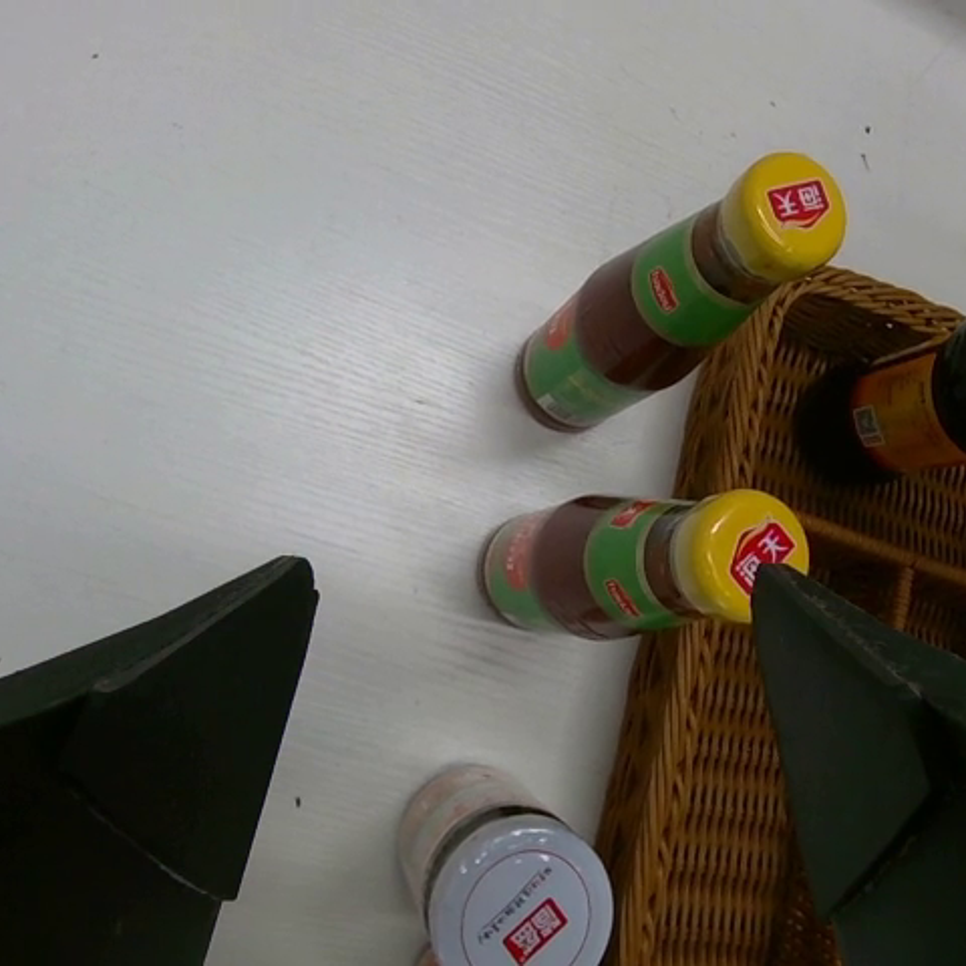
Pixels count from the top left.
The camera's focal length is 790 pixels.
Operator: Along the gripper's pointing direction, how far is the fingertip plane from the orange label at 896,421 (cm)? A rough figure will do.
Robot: approximately 16cm
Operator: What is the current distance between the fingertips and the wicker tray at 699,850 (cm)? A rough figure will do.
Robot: approximately 28cm
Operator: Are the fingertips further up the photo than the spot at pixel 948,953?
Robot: yes
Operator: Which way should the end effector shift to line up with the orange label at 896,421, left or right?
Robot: right
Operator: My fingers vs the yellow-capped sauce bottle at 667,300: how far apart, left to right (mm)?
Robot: right by 40mm
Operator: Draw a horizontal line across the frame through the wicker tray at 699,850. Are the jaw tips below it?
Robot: no
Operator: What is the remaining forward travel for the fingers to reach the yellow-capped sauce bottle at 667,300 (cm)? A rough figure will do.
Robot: approximately 12cm
